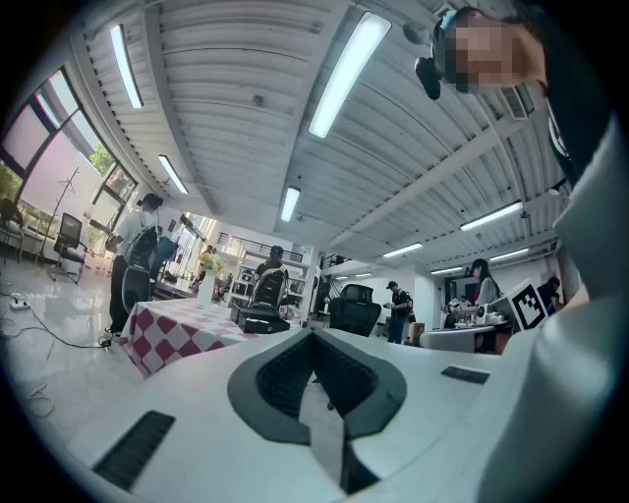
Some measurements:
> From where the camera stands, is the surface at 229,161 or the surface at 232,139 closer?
The surface at 232,139
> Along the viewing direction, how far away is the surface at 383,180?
Roughly 7.1 ft
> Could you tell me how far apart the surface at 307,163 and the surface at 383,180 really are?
Roughly 4.2 ft
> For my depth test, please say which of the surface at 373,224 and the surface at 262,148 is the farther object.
The surface at 373,224
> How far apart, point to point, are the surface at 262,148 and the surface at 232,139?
Roughly 1.7 ft
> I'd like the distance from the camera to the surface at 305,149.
Roughly 6.3 ft
